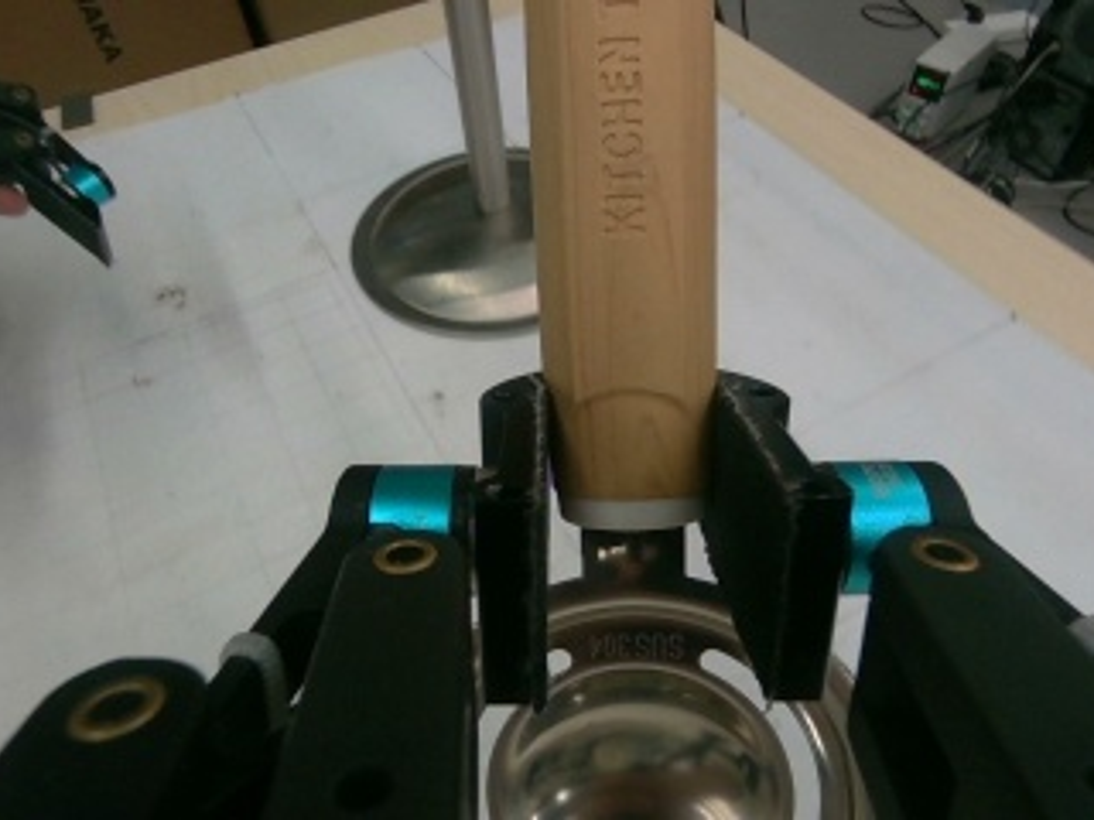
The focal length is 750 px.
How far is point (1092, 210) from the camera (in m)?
1.380
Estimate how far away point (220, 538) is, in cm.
28.1
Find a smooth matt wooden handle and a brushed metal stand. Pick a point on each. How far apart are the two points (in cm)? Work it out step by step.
Smooth matt wooden handle: pixel (630, 240), depth ≈ 9.6 cm
Brushed metal stand: pixel (449, 257), depth ≈ 36.4 cm
Gap in the image plane ≈ 7.9 cm
Depth gap = 36.4 − 9.6 = 26.8 cm
Distance = √(gap in the image plane² + depth gap²) = √(7.9² + 26.8²) = 27.9 cm
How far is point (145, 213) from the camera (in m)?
0.412
